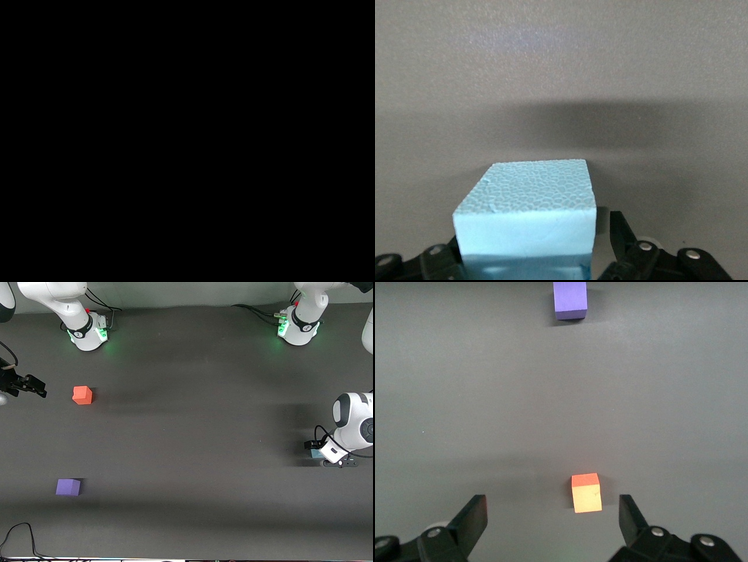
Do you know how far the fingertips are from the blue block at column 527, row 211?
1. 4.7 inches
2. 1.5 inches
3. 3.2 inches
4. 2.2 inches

3

